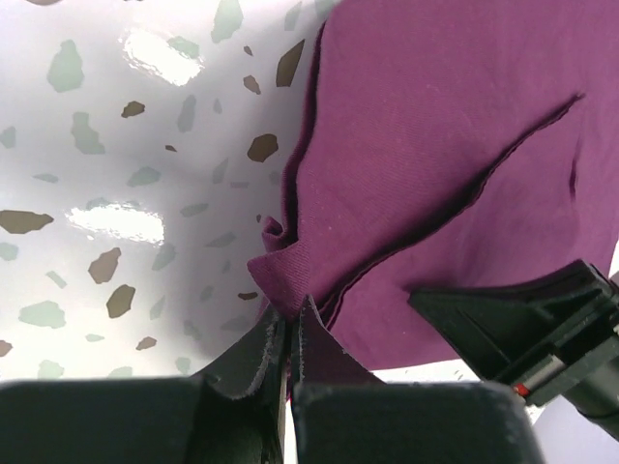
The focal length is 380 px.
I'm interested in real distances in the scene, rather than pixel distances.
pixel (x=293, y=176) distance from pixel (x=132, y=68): 3.8 inches
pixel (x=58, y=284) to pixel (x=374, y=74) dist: 8.0 inches
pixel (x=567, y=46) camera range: 12.3 inches
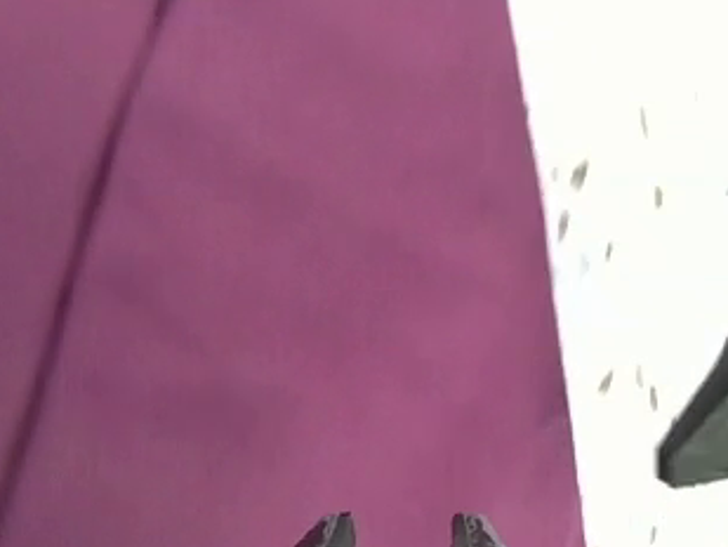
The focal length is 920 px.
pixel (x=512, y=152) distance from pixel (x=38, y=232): 8.4 inches
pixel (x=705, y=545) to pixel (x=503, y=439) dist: 10.8 inches
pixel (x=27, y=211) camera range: 8.9 inches
